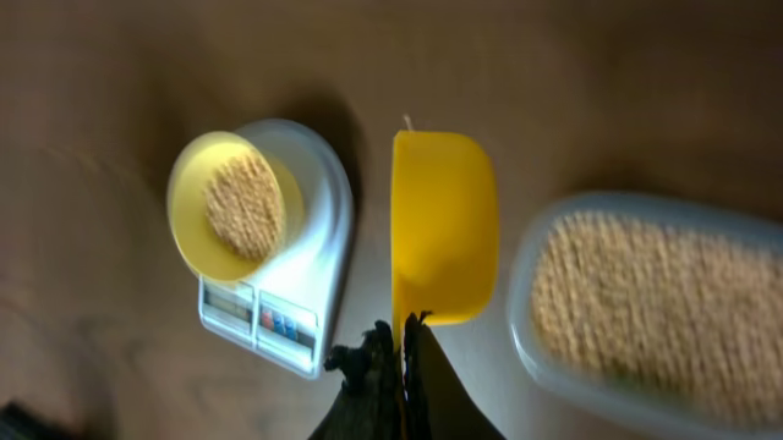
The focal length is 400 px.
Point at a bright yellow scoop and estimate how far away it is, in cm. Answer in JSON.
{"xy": [444, 193], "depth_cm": 10.8}
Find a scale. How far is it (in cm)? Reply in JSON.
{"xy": [270, 313], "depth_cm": 38.1}
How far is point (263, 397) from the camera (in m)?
0.414
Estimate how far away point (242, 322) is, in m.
0.398
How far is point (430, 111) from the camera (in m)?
0.333
